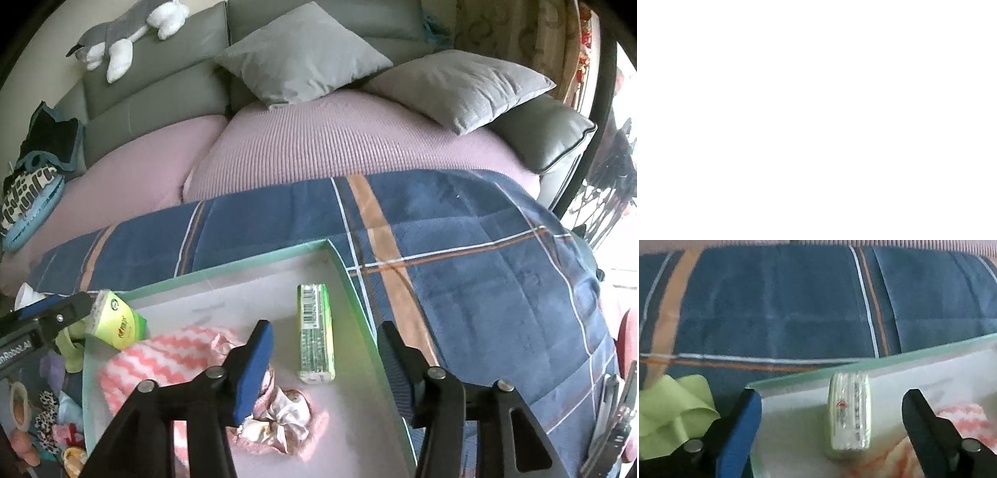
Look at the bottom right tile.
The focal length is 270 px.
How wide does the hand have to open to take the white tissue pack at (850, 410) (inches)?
Approximately 0.9 inches

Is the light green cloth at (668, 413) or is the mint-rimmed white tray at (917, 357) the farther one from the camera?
The mint-rimmed white tray

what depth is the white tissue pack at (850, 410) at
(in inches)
Approximately 5.5 inches

